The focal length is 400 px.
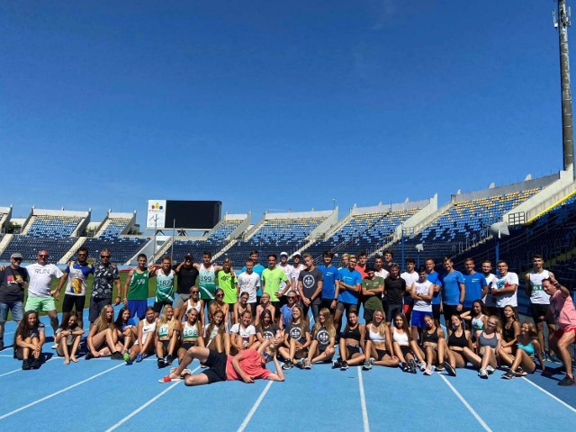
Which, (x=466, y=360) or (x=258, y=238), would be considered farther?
(x=258, y=238)

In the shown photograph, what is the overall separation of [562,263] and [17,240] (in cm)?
5499

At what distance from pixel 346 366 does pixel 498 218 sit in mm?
25708

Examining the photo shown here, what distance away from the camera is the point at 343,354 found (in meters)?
6.96

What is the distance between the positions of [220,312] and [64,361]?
2.91 meters

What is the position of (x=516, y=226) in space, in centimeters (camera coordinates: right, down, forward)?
(1373, 62, 2425)

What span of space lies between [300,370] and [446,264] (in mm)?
3470

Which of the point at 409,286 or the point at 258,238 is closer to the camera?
the point at 409,286

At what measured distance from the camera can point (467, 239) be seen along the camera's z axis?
2700 cm

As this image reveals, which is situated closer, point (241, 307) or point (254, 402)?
point (254, 402)

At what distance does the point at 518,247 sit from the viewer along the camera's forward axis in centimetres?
2092

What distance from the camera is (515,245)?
21.5m

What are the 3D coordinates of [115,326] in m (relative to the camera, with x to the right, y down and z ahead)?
(-3.26, 2.08, 7.62)

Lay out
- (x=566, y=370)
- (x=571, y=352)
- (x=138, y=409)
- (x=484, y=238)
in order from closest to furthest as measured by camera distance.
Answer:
(x=138, y=409)
(x=566, y=370)
(x=571, y=352)
(x=484, y=238)

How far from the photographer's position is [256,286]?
829cm

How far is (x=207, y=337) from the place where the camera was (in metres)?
6.96

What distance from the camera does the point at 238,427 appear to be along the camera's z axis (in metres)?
4.47

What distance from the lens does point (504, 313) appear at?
712 cm

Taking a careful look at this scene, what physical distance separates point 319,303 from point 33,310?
17.1 ft

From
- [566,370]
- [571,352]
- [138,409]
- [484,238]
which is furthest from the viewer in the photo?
[484,238]

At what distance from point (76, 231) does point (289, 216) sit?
27.7 m

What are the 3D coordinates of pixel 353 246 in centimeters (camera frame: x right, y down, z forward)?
(604, 279, 3728)

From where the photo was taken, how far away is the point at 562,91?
32.3 meters
